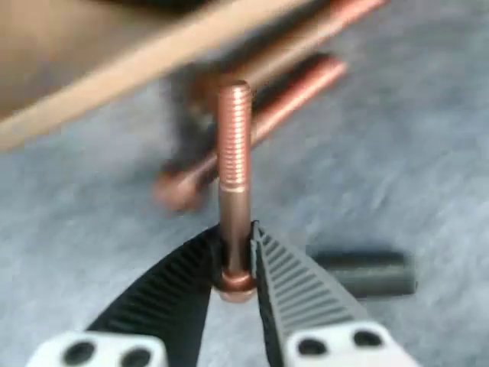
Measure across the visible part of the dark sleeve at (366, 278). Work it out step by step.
True size ≈ 1.9 cm
Edges: (365, 250), (367, 297)
Size in pixels = √((367 - 365)² + (297 - 250)²) = 47 px
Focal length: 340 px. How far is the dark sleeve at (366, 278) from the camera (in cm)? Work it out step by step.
Distance = focal length · true size / size in pixels = 340 · 1.9 / 47 = 13.7 cm
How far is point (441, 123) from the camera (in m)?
0.12
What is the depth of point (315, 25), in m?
0.11
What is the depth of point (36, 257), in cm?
15.0
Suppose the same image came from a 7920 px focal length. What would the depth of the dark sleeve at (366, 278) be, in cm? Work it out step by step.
Distance = focal length · true size / size in pixels = 7920 · 1.9 / 47 = 320.2 cm
